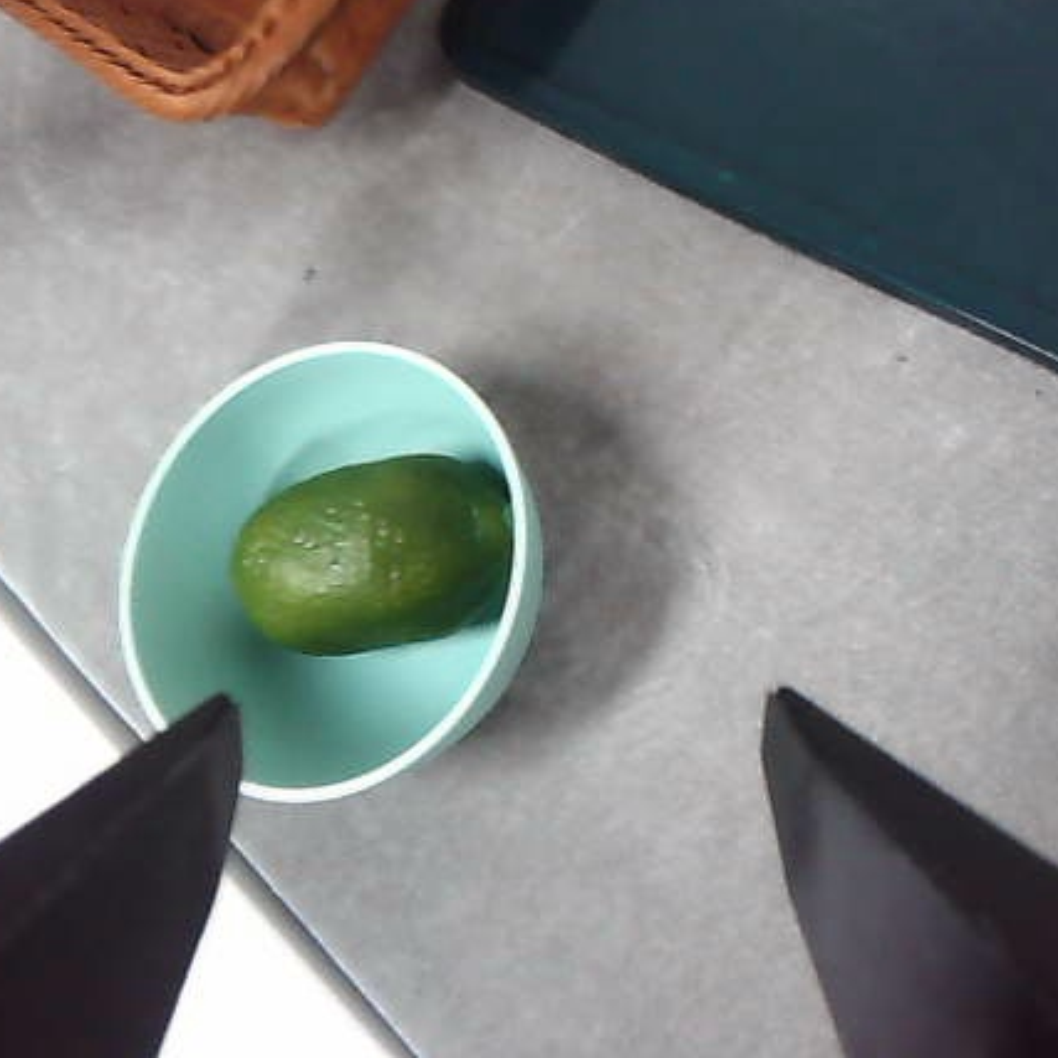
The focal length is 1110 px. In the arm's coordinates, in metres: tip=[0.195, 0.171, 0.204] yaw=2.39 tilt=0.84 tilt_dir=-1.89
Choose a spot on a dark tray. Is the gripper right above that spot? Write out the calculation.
Dark tray: at (930, 92)
Spot straight below the gripper: (805, 827)
Error right in the picture ≈ 0.055 m
Error up in the picture ≈ 0.196 m
Picture right, in the arm's axes = (cos(yaw), sin(yaw)) = (cos(2.39), sin(2.39)) = (-0.731, 0.683)
Picture up, in the arm's axes = (-sin(yaw), cos(yaw)) = (-0.683, -0.731)
Move = error right · picture right + error up · picture up = 0.055 · (-0.731, 0.683) + 0.196 · (-0.683, -0.731) = (-0.174, -0.106) m
New position = tip + move = (0.195, 0.171) + (-0.174, -0.106) = (0.021, 0.065) m
Distance to move = √((-0.174)² + (-0.106)²) = 0.204 m
Lined up (within 0.02 m)? 0.204 ≥ 0.02, so no
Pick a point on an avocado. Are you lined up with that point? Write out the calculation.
Avocado: at (377, 553)
Spot straight below the gripper: (805, 827)
Error right in the picture ≈ -0.092 m
Error up in the picture ≈ 0.065 m
Picture right, in the arm's axes = (cos(yaw), sin(yaw)) = (cos(2.39), sin(2.39)) = (-0.731, 0.683)
Picture up, in the arm's axes = (-sin(yaw), cos(yaw)) = (-0.683, -0.731)
Move = error right · picture right + error up · picture up = -0.092 · (-0.731, 0.683) + 0.065 · (-0.683, -0.731) = (0.023, -0.110) m
New position = tip + move = (0.195, 0.171) + (0.023, -0.110) = (0.218, 0.061) m
Distance to move = √(0.023² + (-0.110)²) = 0.112 m
Lined up (within 0.02 m)? 0.112 ≥ 0.02, so no
